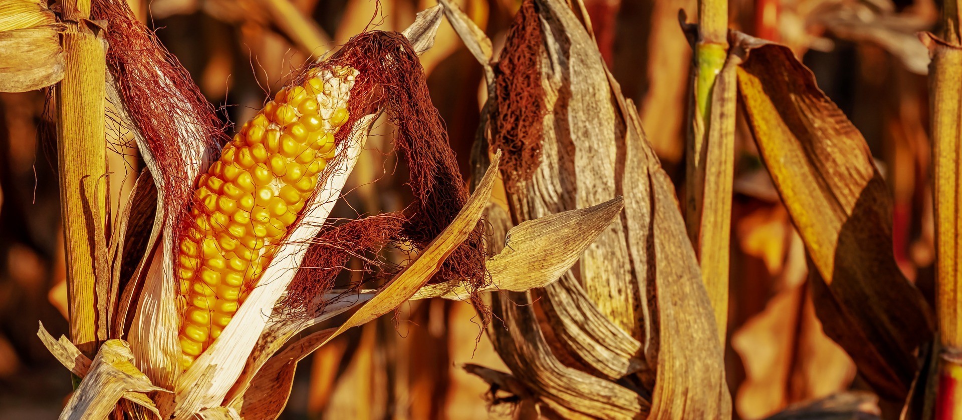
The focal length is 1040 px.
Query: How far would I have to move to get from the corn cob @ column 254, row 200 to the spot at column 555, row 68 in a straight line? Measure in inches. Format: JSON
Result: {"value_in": 8.7}
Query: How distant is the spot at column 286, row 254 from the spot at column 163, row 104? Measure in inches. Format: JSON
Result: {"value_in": 3.7}
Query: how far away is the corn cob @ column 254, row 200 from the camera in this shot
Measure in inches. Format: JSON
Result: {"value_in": 19.2}
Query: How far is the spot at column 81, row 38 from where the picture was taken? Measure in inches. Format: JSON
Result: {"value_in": 18.3}
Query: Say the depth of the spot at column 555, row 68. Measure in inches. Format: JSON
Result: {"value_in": 24.7}
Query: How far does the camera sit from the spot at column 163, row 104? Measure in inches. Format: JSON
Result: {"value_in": 19.9}
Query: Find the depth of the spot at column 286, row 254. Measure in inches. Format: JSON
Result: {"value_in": 20.3}
